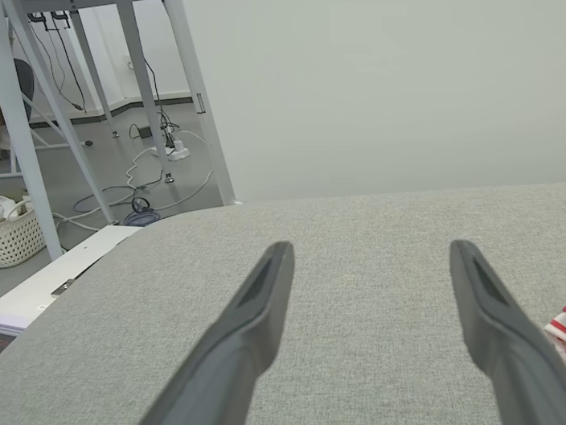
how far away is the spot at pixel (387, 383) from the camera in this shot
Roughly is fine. 233 millimetres
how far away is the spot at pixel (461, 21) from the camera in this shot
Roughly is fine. 569 millimetres
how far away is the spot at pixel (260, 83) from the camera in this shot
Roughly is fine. 702 millimetres
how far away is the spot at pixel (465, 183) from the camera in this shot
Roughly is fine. 687 millimetres
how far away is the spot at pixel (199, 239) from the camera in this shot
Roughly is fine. 464 millimetres
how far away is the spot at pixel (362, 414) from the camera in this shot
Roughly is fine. 221 millimetres
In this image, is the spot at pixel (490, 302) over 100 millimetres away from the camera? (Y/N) N
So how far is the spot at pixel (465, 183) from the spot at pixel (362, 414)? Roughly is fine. 579 millimetres
